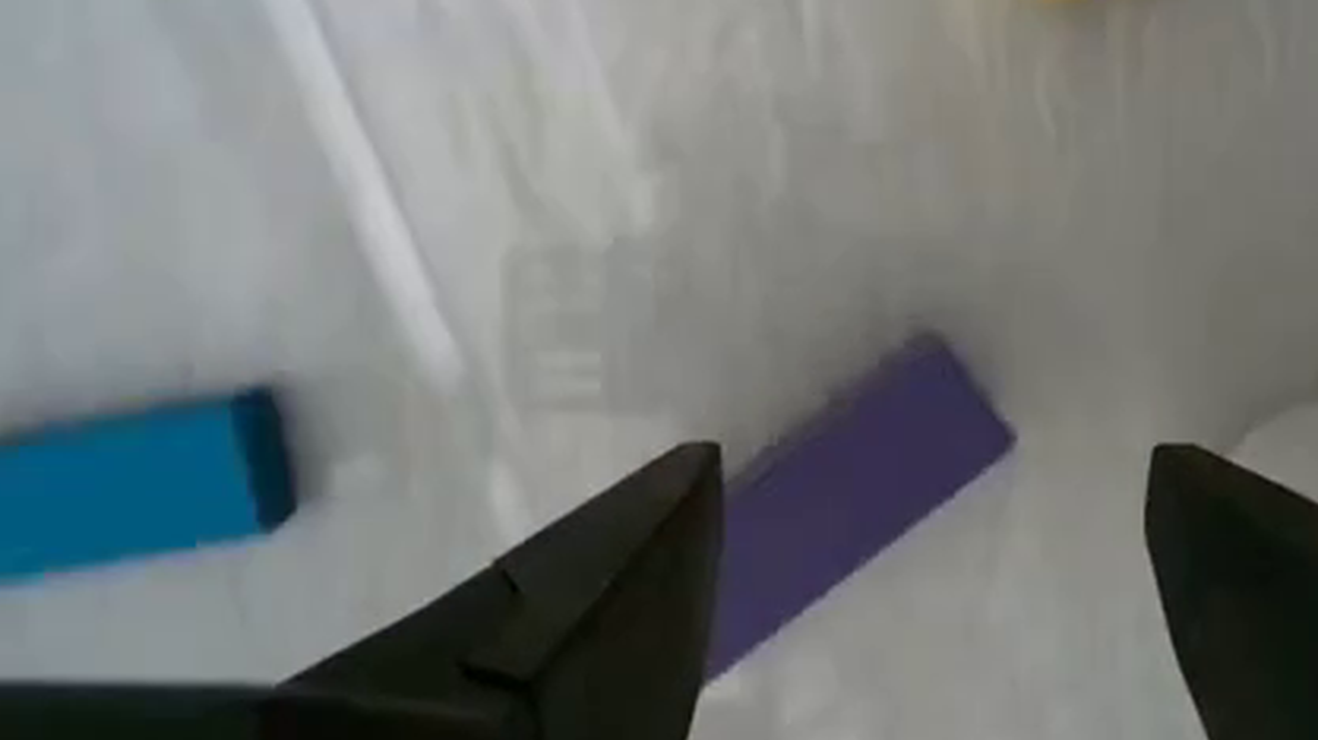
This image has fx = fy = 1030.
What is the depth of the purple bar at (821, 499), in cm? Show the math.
Real size ≈ 2.6 cm
Edges: (777, 442), (868, 560)
Size in pixels = sqrt((868 - 777)^2 + (560 - 442)^2) = 149 px
Distance = focal length * real size / size in pixels = 1030 * 2.6 / 149 = 18.0 cm
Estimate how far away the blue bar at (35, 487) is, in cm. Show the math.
Real size ≈ 2.5 cm
Edges: (25, 430), (52, 573)
Size in pixels = sqrt((52 - 25)^2 + (573 - 430)^2) = 146 px
Distance = focal length * real size / size in pixels = 1030 * 2.5 / 146 = 17.6 cm
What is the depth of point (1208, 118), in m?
0.188
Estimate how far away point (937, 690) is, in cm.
20.1
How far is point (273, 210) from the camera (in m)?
0.180
